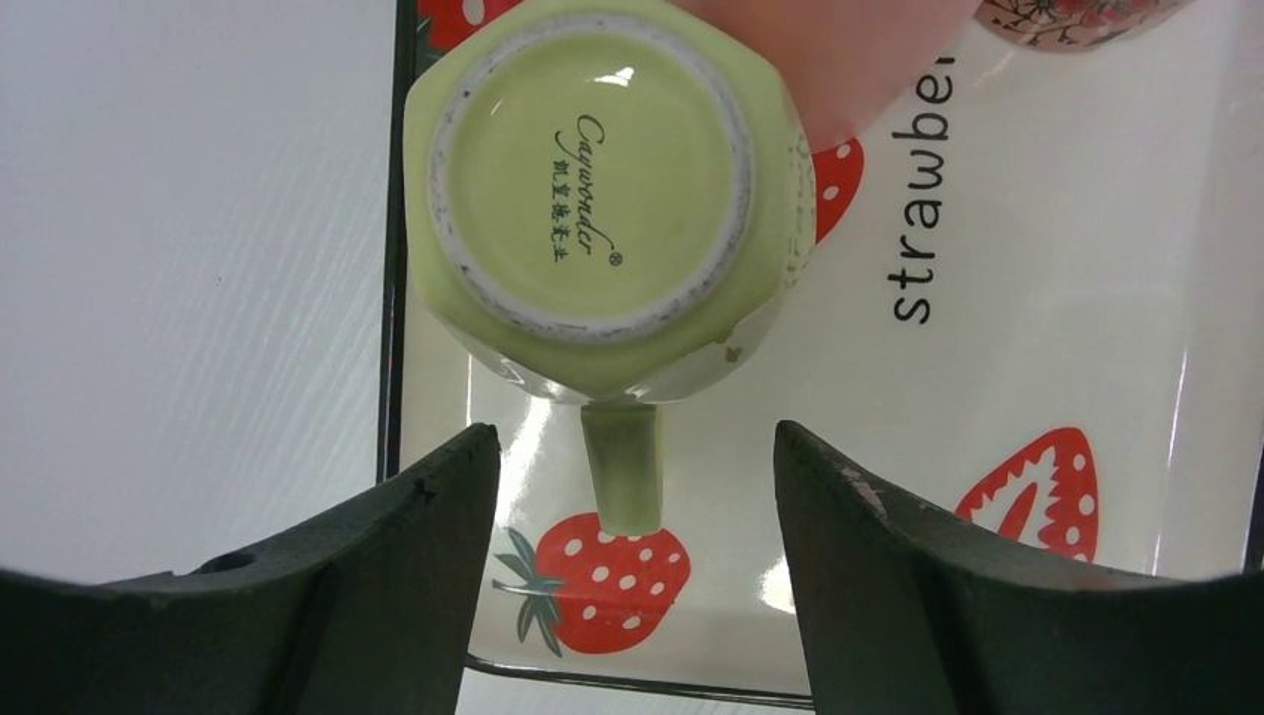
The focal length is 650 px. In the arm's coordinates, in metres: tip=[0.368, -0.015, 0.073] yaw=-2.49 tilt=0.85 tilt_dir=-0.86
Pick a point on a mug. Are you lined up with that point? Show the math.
Mug: pixel (611, 179)
Where the gripper would land if lowered vertically: (633, 439)
Offset right in the picture ≈ 0.002 m
Offset up in the picture ≈ 0.047 m
Picture right, in the arm's axes = (cos(yaw), sin(yaw)) = (cos(-2.49), sin(-2.49)) = (-0.795, -0.606)
Picture up, in the arm's axes = (-sin(yaw), cos(yaw)) = (0.606, -0.795)
Move = offset right · picture right + offset up · picture up = 0.002 · (-0.795, -0.606) + 0.047 · (0.606, -0.795) = (0.027, -0.039) m
Target = tip + move = (0.368, -0.015) + (0.027, -0.039) = (0.395, -0.054) m
Length of the move = √(0.027² + (-0.039)²) = 0.047 m
Lined up (within 0.02 m)? 0.047 ≥ 0.02, so no
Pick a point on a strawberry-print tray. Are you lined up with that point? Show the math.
Strawberry-print tray: pixel (1015, 346)
Where the gripper would land if lowered vertically: (633, 439)
Offset right in the picture ≈ 0.114 m
Offset up in the picture ≈ 0.020 m
Picture right, in the arm's axes = (cos(yaw), sin(yaw)) = (cos(-2.49), sin(-2.49)) = (-0.795, -0.606)
Picture up, in the arm's axes = (-sin(yaw), cos(yaw)) = (0.606, -0.795)
Move = offset right · picture right + offset up · picture up = 0.114 · (-0.795, -0.606) + 0.020 · (0.606, -0.795) = (-0.079, -0.085) m
Target = tip + move = (0.368, -0.015) + (-0.079, -0.085) = (0.289, -0.100) m
Length of the move = √((-0.079)² + (-0.085)²) = 0.116 m
Lined up (within 0.02 m)? 0.116 ≥ 0.02, so no
